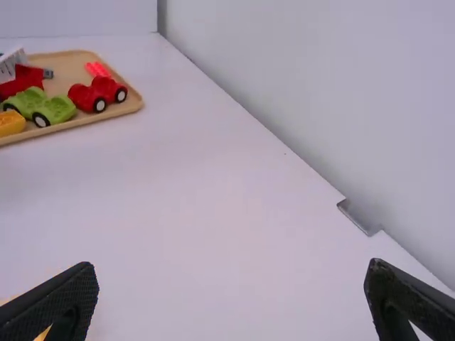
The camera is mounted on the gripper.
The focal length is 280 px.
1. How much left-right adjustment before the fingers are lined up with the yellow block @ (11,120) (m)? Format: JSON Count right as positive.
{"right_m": -0.312}
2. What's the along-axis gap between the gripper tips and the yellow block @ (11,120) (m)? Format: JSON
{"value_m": 0.317}
